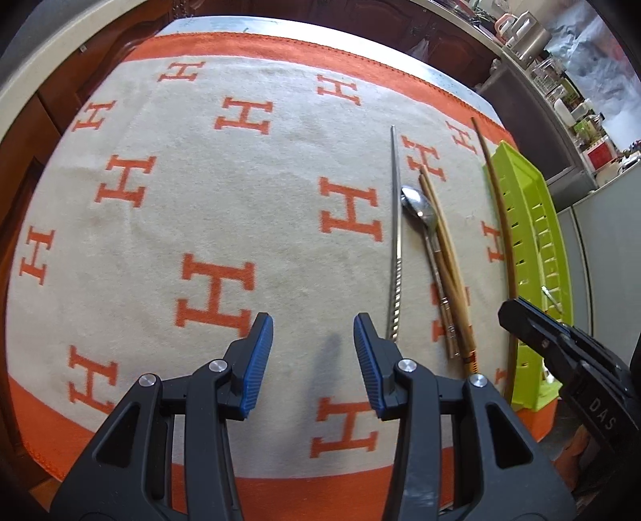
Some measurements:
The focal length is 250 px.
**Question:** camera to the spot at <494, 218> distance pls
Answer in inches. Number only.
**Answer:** 8.8

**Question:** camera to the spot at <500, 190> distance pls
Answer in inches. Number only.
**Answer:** 8.6

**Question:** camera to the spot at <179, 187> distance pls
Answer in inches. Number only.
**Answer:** 5.8

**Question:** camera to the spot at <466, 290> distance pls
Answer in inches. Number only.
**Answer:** 7.1

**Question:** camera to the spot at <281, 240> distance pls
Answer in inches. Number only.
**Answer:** 6.1

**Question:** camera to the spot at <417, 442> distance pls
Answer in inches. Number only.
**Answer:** 1.8

